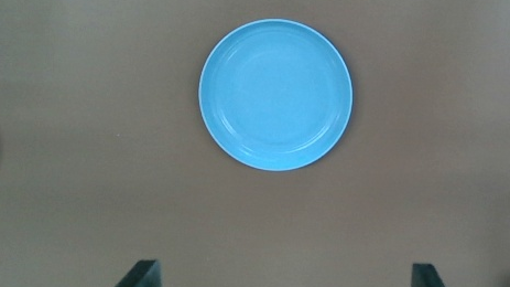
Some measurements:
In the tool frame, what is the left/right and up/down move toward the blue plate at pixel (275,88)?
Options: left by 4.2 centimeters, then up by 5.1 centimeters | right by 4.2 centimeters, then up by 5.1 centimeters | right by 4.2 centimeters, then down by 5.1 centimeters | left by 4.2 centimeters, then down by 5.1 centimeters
left by 4.2 centimeters, then up by 5.1 centimeters

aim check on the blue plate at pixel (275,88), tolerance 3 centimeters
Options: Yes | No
No

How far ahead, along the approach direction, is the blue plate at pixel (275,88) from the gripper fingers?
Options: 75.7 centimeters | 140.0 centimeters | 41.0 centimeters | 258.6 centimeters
41.0 centimeters

